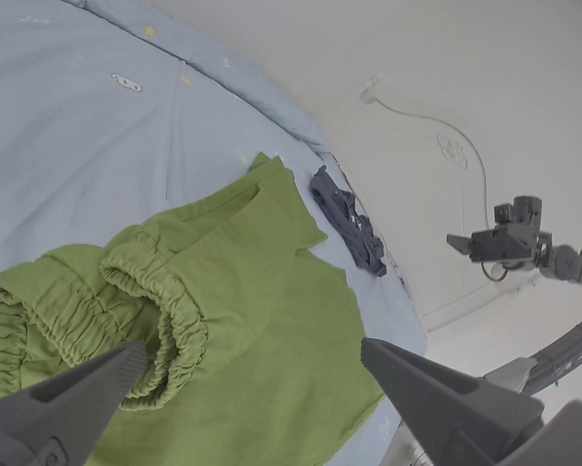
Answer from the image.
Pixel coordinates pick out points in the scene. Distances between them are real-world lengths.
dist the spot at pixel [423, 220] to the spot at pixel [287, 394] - 109.5 cm
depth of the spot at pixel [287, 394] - 20.5 cm
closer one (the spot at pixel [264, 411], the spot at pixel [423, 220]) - The spot at pixel [264, 411]
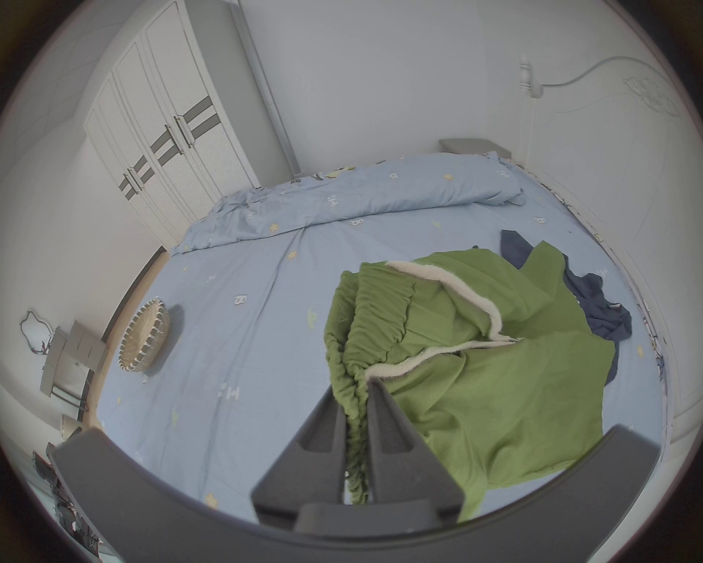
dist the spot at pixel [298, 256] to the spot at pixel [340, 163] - 122.9 cm
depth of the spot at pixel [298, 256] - 53.8 cm
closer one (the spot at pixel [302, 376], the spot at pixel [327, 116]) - The spot at pixel [302, 376]
